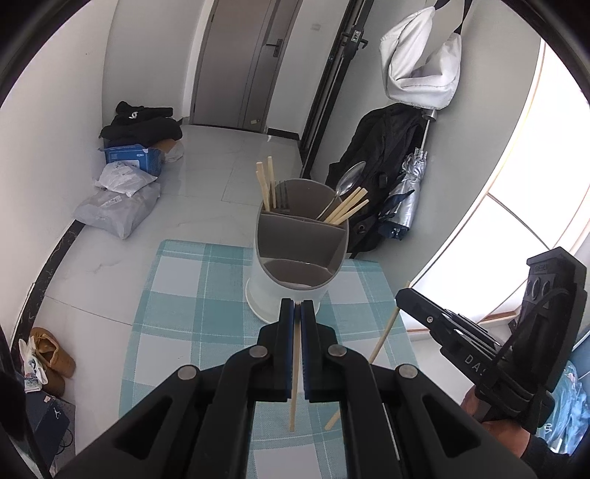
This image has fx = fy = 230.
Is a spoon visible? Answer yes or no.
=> Yes
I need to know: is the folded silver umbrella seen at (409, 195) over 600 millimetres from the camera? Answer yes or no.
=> No
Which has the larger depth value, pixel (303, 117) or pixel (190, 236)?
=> Pixel (303, 117)
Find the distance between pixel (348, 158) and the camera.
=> About 642 millimetres
